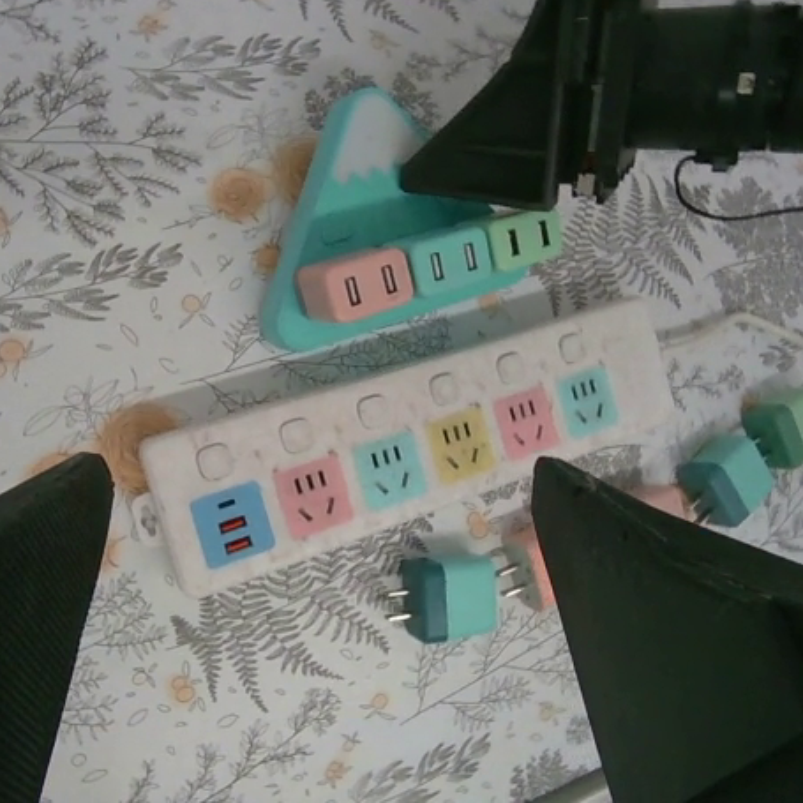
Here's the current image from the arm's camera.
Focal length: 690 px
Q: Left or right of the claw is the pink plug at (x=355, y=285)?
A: Right.
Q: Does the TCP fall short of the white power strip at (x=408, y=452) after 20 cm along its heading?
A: Nope.
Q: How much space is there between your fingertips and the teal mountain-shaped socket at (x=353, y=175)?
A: Approx. 22.8 cm.
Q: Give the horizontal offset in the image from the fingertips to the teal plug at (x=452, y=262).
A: Right 6.0 cm.
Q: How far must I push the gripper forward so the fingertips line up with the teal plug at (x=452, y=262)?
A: Approx. 16.4 cm.
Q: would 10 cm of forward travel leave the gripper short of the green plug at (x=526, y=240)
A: Yep.
